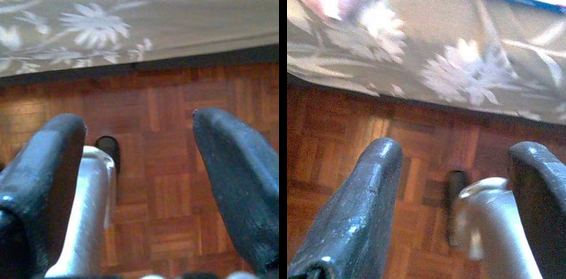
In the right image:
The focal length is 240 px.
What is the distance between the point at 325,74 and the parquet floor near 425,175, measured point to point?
41.6 cm
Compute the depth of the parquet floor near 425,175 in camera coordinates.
71.4 cm
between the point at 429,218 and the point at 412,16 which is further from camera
The point at 429,218
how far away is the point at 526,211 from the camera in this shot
8.5 cm
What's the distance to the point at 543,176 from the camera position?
7.1 cm
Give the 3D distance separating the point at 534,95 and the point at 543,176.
34.0 cm
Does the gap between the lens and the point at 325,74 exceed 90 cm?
No
